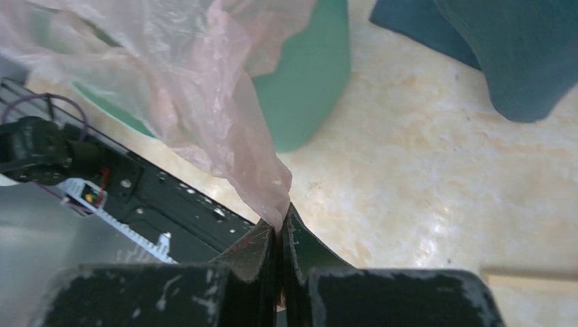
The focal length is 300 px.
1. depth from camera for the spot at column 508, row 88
Estimated at 27.2cm.
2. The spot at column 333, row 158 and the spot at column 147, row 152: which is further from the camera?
It's the spot at column 147, row 152.
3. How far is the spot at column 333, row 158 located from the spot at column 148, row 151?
Close to 31.5cm.
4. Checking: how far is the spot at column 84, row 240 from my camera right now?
Estimated at 52.4cm.
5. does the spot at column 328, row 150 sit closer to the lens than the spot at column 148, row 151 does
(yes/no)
yes
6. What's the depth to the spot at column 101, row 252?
Its depth is about 51.2cm.
